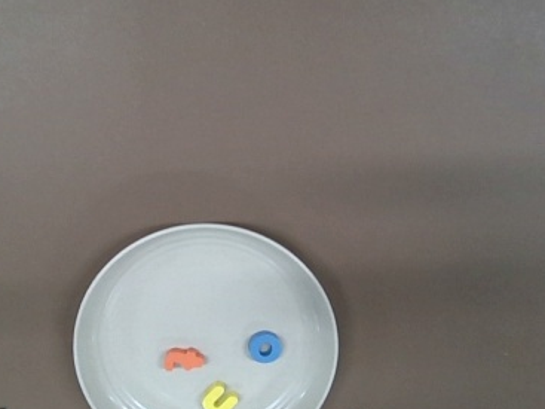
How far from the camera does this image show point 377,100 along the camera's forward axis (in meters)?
0.43

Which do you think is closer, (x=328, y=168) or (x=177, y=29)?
(x=177, y=29)

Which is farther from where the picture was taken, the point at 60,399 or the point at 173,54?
the point at 60,399

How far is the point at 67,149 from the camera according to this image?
1.354ft

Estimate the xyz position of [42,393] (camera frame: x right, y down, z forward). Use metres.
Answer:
(-0.187, 0.154, 0.448)

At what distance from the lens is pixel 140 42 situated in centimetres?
40.3

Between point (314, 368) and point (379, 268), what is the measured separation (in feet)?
0.30

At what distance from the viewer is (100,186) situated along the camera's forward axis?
420 mm

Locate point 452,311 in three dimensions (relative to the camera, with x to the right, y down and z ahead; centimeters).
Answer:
(14.0, 8.4, 46.3)

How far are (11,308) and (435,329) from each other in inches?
13.20

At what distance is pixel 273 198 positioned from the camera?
433 mm

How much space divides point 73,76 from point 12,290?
0.564 ft

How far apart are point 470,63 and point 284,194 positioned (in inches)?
6.38

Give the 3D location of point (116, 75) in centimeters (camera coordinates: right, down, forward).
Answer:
(-11.2, -9.3, 40.6)

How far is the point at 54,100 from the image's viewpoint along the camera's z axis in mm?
405

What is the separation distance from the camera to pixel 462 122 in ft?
1.43

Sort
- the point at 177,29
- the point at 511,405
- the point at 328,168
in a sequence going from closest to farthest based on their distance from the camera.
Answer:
1. the point at 177,29
2. the point at 328,168
3. the point at 511,405

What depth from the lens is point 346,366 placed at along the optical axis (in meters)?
0.47

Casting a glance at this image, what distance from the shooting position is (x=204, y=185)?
16.80 inches

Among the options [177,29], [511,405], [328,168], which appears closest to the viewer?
[177,29]

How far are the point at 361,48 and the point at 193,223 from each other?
0.566ft

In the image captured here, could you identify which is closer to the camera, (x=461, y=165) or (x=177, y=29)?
(x=177, y=29)

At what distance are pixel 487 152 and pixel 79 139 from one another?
0.30 m
